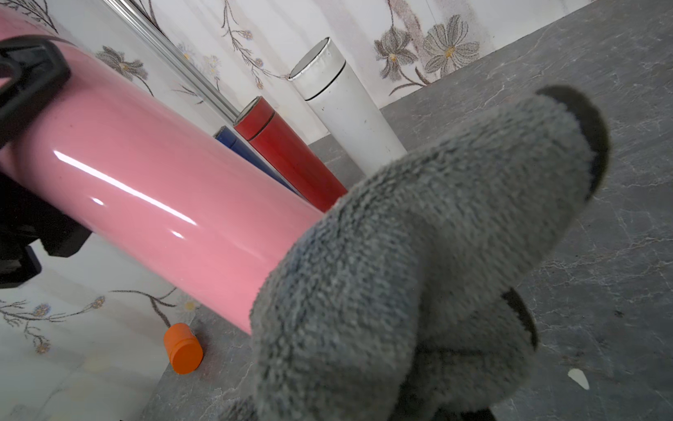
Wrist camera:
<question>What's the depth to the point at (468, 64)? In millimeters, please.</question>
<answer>It's 535 millimetres away.</answer>
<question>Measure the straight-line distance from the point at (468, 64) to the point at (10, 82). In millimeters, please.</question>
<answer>About 615 millimetres.</answer>
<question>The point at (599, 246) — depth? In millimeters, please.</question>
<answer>The point at (599, 246) sits about 236 millimetres away.</answer>
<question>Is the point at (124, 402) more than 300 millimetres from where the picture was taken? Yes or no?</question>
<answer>Yes.</answer>
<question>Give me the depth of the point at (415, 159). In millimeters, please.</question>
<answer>Its depth is about 62 millimetres.</answer>
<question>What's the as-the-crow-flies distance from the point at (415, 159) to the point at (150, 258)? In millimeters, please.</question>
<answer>Close to 105 millimetres.</answer>
